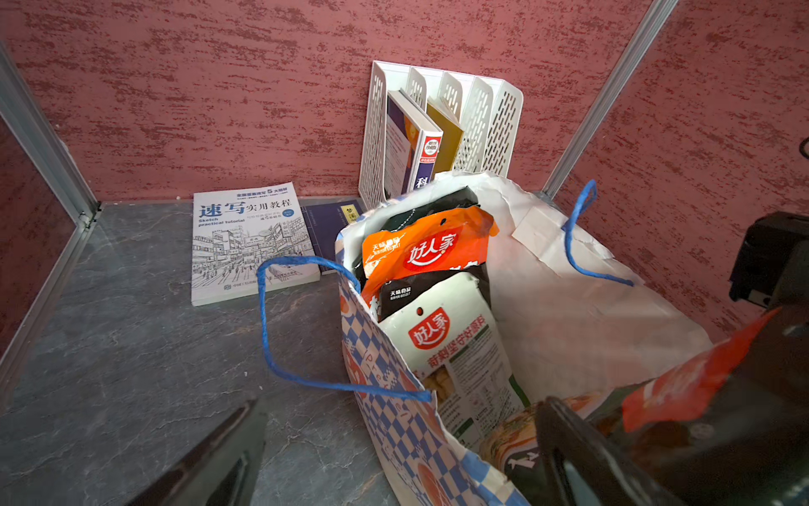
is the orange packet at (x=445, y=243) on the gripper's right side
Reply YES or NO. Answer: YES
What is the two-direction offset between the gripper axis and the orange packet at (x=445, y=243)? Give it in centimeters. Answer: The gripper should go 5 centimeters right and 5 centimeters down.
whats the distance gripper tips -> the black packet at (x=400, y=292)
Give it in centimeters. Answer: 20 centimeters from the fingertips.
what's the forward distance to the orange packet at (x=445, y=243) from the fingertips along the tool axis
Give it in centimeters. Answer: About 23 centimeters, forward only.
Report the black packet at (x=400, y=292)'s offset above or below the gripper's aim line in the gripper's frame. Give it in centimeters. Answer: The TCP, moving up or down in the gripper's own frame to center on the black packet at (x=400, y=292), needs to go 8 centimeters down.
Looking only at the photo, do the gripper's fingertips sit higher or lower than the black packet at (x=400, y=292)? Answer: The gripper's fingertips are lower in the photo.
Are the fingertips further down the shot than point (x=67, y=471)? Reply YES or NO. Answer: NO.
